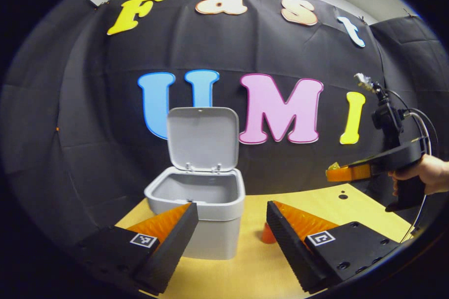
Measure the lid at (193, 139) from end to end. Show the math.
Actual size: about 20.3 cm
Endpoints: (167, 139), (237, 139)
Size in the image = 237 - 167 = 70 px
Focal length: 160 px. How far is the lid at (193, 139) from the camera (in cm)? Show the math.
Depth = focal length * actual size / size in the image = 160 * 20.3 / 70 = 46.4 cm
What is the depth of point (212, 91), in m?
0.585
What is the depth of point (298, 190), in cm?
73.5
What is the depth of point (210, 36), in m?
0.534
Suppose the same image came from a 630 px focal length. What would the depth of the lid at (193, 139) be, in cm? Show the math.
Depth = focal length * actual size / size in the image = 630 * 20.3 / 70 = 182.7 cm
